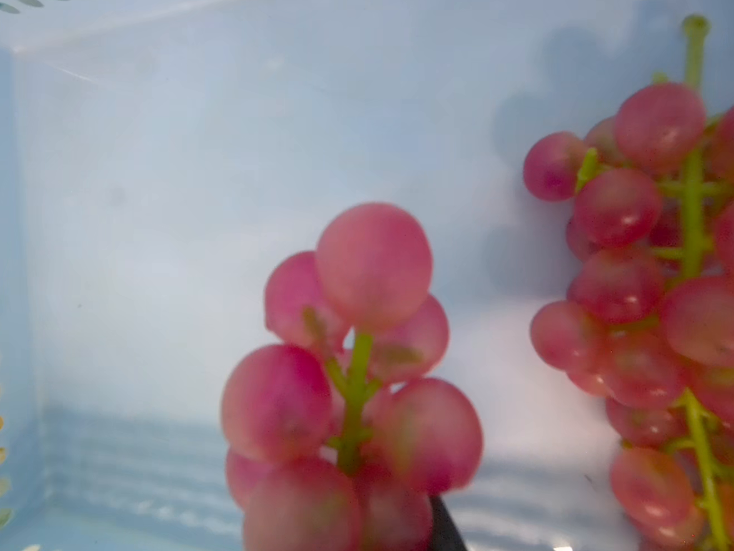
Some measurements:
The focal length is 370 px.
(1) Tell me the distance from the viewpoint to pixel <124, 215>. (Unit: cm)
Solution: 16.6 centimeters
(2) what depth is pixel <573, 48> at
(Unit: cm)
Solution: 11.8 centimeters
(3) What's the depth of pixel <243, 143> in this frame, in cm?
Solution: 14.8 centimeters
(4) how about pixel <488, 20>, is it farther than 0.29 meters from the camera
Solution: no
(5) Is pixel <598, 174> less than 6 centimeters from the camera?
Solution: no
